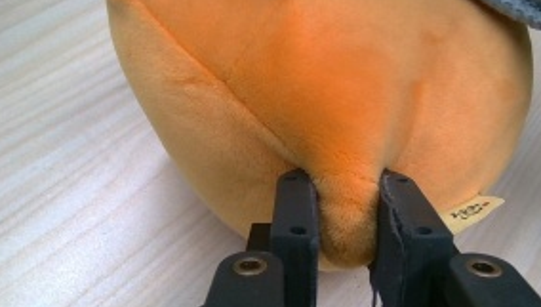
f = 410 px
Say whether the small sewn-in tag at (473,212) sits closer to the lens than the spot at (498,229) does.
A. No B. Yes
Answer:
B
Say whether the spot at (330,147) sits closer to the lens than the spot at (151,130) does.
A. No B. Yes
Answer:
B
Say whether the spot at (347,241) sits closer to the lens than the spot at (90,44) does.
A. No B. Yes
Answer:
B
